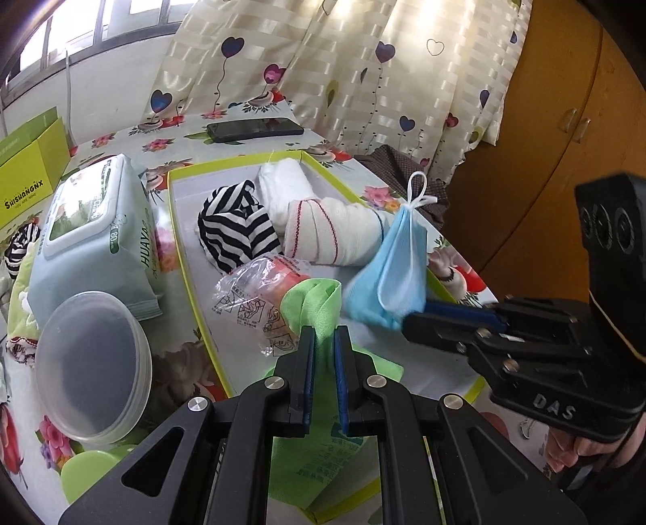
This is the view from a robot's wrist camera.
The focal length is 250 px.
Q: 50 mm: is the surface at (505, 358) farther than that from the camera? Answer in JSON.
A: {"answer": true}
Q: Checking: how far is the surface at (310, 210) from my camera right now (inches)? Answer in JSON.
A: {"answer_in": 6.5}
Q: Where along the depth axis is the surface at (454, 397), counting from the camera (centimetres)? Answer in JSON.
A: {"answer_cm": 6.6}
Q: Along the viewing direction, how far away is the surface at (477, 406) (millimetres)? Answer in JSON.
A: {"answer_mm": 143}
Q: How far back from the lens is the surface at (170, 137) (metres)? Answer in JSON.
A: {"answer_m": 0.317}
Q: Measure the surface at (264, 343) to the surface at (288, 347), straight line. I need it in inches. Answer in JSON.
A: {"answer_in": 0.6}
